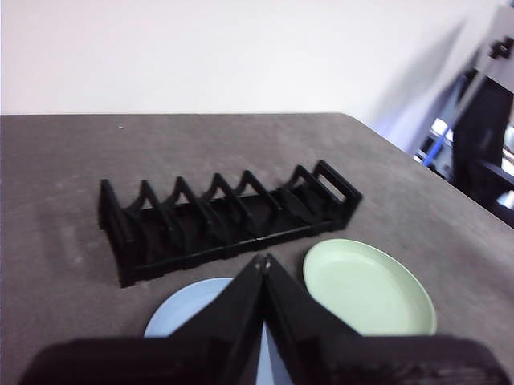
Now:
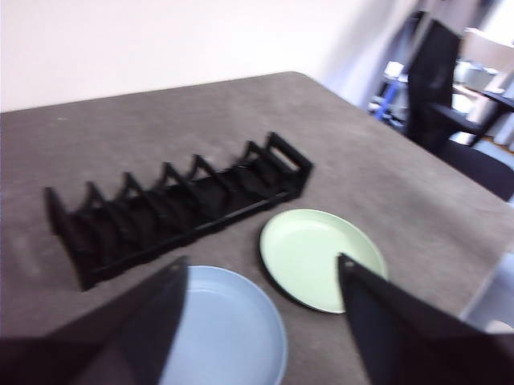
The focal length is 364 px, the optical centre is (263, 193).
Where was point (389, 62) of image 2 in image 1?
[436, 119]
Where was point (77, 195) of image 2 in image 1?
[128, 195]
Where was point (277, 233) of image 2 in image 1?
[321, 260]
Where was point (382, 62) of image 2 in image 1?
[429, 117]
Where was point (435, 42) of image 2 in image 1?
[485, 103]
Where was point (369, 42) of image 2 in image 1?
[418, 94]
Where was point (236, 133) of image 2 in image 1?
[283, 161]
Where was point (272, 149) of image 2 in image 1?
[320, 176]
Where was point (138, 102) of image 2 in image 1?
[193, 121]
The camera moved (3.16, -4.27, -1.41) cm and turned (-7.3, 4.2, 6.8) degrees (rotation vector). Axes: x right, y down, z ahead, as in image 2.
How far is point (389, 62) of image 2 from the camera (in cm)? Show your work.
Match in image 1: (436, 119)
Lens distortion: small
Without the rotation = (436, 119) rotated by (7.3, -4.2, -6.8) degrees = (398, 53)
Parallax in x = 398 - 389 = 9 px, too small to triangulate
Depth by eye: about 166.6 cm
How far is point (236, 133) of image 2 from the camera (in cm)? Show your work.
Match in image 1: (283, 161)
Lens distortion: small
Without the rotation = (283, 161) rotated by (7.3, -4.2, -6.8) degrees = (250, 113)
Parallax in y = 113 - 133 = -20 px
Pixels from centre = 113 - 193 = -80 px
Depth = (focal length * move down - pixels from centre * move ahead) / parallax = (364 * (-4.27) - (-80) * (-1.41)) / (-20) = (-1554.28 - 112.8) / (-20) = -1667.08 / (-20) = 83.4 cm
